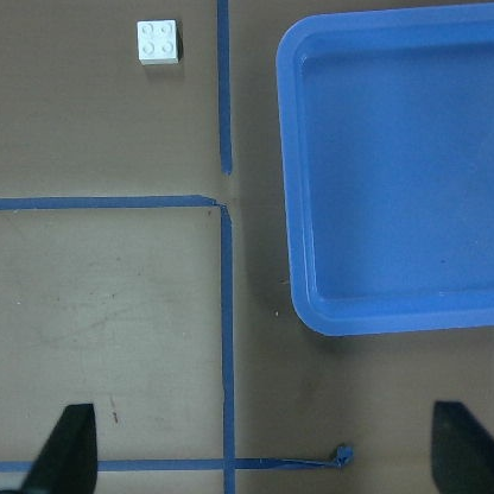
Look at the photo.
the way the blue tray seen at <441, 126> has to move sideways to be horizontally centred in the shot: left.
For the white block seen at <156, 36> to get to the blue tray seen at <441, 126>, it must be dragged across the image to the right.
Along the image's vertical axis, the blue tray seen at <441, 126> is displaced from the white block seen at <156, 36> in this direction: down.
